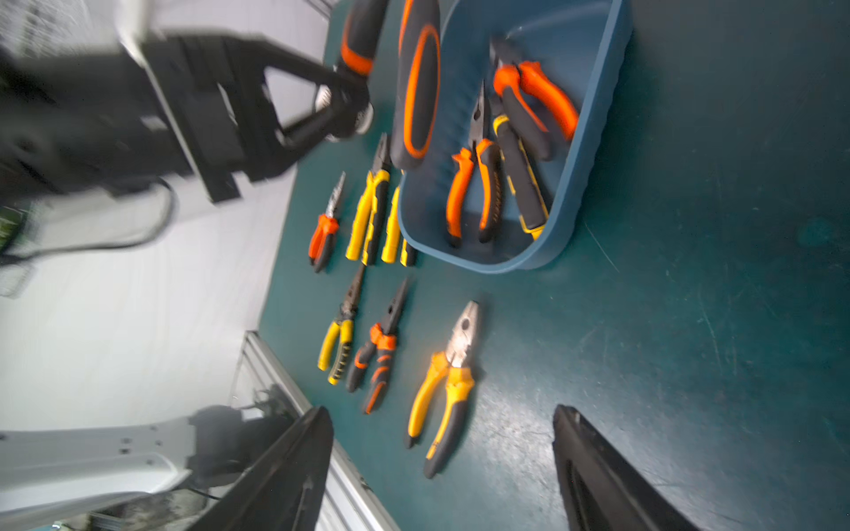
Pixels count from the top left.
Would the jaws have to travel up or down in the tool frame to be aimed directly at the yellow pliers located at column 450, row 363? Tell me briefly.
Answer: The gripper should go down.
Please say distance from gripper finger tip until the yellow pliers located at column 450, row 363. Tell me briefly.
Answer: 195 mm, roughly.
